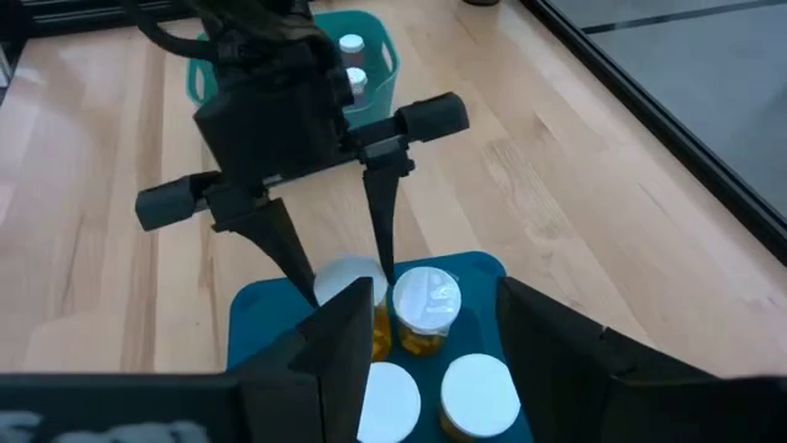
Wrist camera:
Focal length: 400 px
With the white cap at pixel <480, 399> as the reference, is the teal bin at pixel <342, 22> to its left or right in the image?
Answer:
left
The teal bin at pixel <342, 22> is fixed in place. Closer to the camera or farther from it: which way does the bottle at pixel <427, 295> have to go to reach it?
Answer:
farther
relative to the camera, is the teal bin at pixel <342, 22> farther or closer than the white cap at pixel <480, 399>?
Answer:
farther
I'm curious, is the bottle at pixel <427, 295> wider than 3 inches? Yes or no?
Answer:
no
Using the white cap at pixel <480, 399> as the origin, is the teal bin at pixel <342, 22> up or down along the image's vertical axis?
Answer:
up
